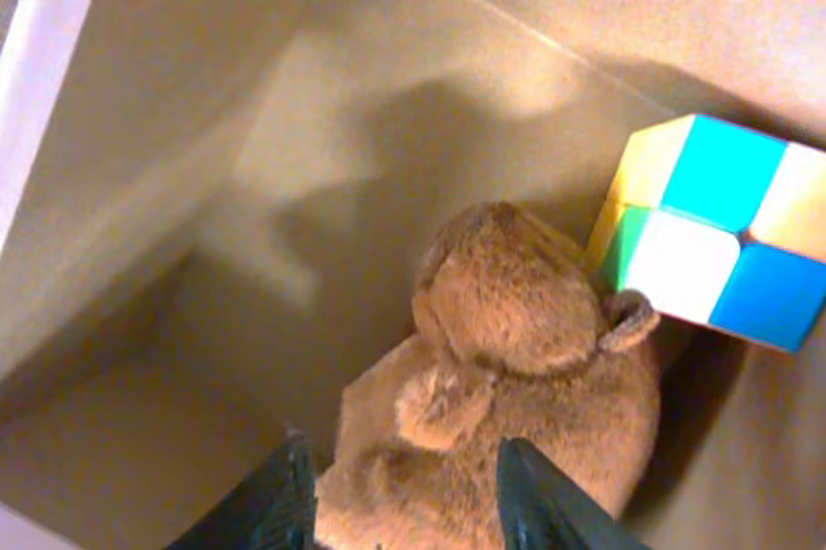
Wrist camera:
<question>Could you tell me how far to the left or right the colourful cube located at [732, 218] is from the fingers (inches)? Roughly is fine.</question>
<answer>Roughly 3 in to the right.</answer>
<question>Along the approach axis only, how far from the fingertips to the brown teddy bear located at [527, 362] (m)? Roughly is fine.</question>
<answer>0.03 m.</answer>
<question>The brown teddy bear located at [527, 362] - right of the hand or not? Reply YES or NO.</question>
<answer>YES</answer>
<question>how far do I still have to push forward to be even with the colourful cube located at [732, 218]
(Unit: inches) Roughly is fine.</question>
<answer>Close to 2 in.</answer>
